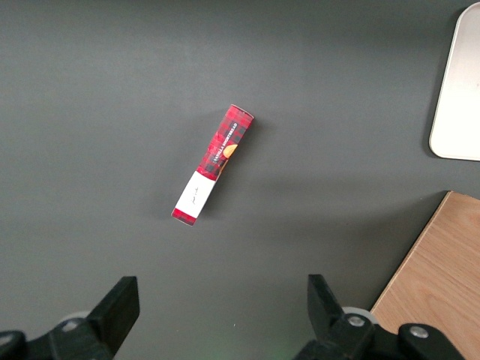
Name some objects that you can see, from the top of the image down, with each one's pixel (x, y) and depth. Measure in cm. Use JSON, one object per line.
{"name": "red plaid box", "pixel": [236, 121], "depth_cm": 46.8}
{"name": "white tray", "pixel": [455, 133], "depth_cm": 55.5}
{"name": "wooden board", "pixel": [437, 284], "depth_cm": 51.9}

